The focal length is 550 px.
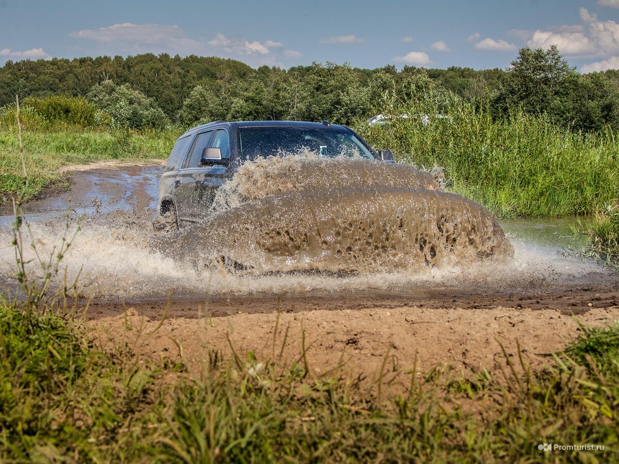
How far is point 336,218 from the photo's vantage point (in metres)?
5.61

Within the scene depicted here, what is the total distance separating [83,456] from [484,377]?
6.21ft

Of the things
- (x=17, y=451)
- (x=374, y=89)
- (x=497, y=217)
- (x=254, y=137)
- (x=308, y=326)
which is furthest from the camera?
(x=374, y=89)

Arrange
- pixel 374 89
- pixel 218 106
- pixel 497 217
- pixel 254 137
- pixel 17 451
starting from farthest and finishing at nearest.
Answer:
pixel 218 106, pixel 374 89, pixel 497 217, pixel 254 137, pixel 17 451

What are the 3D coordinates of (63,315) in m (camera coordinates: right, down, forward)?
(-1.49, 0.50, 3.33)

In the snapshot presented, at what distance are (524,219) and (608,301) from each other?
23.7 feet

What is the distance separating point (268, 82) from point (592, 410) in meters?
80.0

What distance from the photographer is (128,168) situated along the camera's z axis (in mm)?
23578

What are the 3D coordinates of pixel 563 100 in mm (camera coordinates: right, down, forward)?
(16638, -8615, 36094)

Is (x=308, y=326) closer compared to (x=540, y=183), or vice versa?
(x=308, y=326)

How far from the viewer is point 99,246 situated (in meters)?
7.29

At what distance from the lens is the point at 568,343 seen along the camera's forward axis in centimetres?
304

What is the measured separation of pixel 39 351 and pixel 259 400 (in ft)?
4.24

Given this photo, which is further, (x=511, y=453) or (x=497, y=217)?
(x=497, y=217)

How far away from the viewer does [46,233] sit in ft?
28.1

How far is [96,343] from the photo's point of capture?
3.22 metres

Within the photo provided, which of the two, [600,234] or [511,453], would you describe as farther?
[600,234]

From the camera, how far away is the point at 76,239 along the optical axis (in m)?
7.83

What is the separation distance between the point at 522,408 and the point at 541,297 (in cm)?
276

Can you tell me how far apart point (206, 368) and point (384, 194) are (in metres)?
3.41

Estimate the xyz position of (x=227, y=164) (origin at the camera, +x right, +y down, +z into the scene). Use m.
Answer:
(-0.95, -0.78, 6.38)

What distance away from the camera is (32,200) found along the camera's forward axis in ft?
44.1

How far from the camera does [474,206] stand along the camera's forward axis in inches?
244
